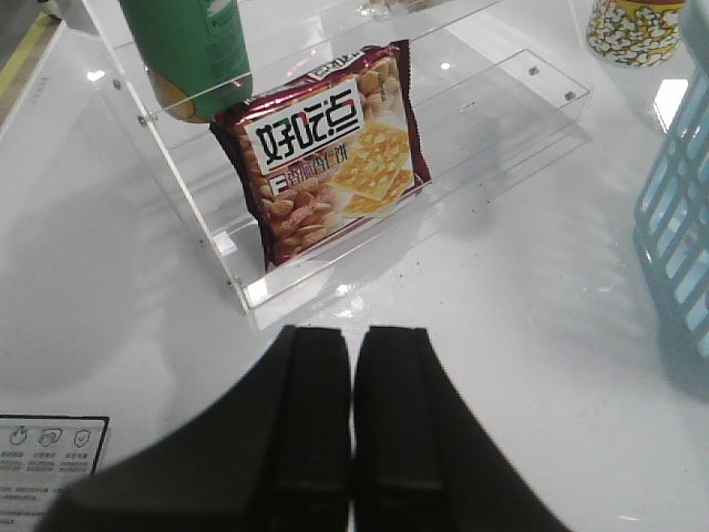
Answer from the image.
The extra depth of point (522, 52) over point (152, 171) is 8.5 centimeters.
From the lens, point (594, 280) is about 40.1 centimeters away.
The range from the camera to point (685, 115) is 33.4 centimeters.
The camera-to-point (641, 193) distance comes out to 40.7 centimeters.
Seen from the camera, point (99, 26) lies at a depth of 30.9 centimeters.
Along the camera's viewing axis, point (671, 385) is 35.4 centimeters out.
